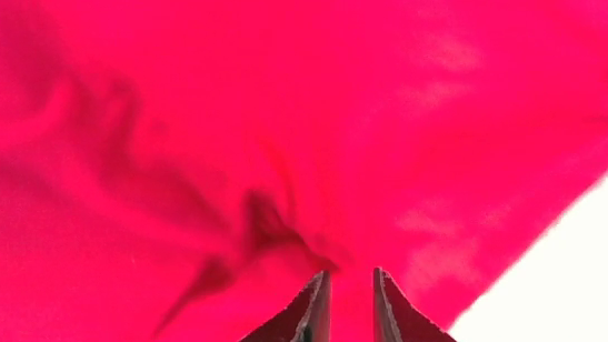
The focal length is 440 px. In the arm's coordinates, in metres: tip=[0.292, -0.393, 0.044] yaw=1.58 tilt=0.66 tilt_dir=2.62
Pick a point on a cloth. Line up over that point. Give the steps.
Cloth: at (220, 129)
Where the gripper would land: (329, 258)
Offset right in the image ≈ -0.036 m
Offset up in the image ≈ 0.050 m
Image right, in the arm's axes = (cos(yaw), sin(yaw)) = (cos(1.58), sin(1.58)) = (-0.009, 1.000)
Image up, in the arm's axes = (-sin(yaw), cos(yaw)) = (-1.000, -0.009)
Move = offset right × image right + offset up × image up = -0.036 × (-0.009, 1.000) + 0.050 × (-1.000, -0.009) = (-0.050, -0.036) m
New position = tip + move = (0.292, -0.393) + (-0.050, -0.036) = (0.242, -0.429) m
Distance to move = √((-0.050)² + (-0.036)²) = 0.062 m
Lined up already (within 0.02 m)? 0.062 ≥ 0.02, so no
